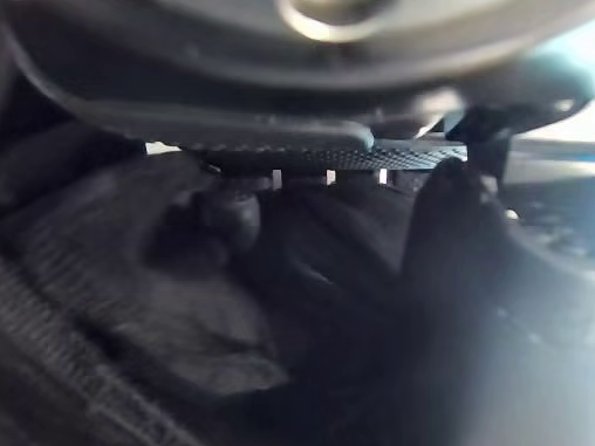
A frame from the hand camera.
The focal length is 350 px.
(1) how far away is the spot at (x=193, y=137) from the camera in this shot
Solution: Depth: 6.8 cm.
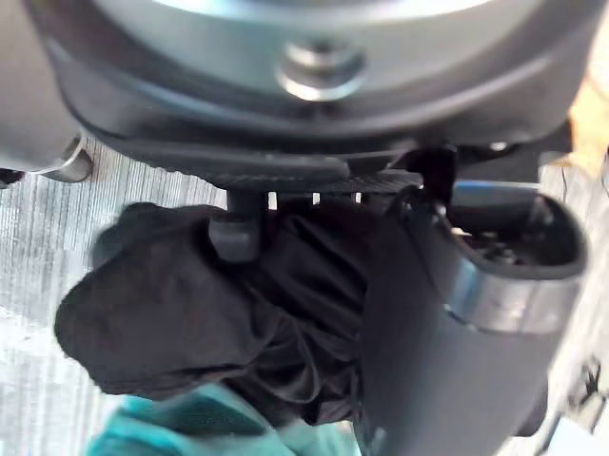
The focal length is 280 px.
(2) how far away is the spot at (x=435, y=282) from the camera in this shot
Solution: Depth: 4.8 cm.
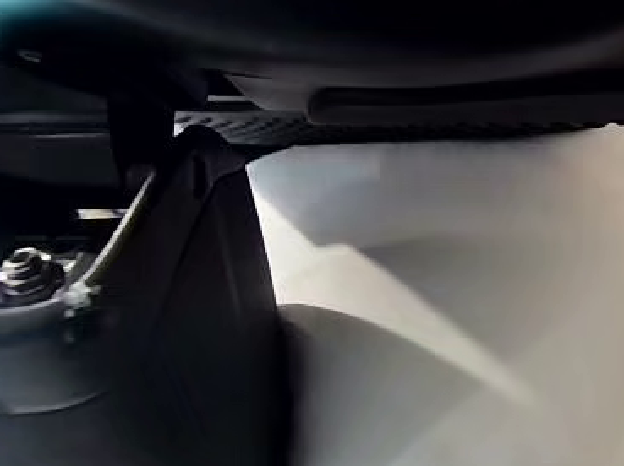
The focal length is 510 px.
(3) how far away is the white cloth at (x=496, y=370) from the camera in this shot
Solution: Depth: 12.0 cm.
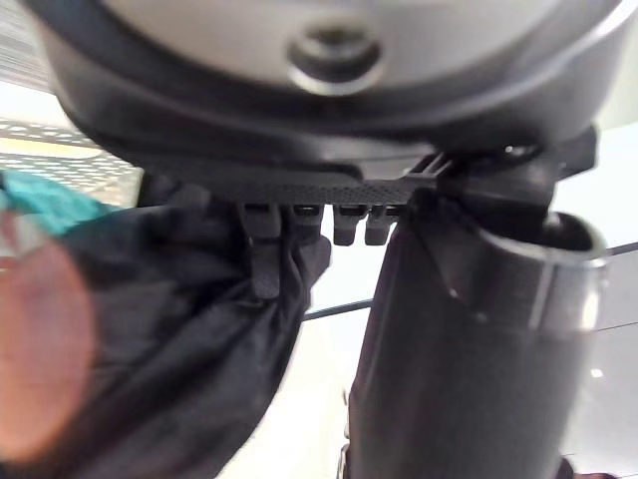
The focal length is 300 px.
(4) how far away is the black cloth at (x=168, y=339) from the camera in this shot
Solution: Depth: 8.9 cm.
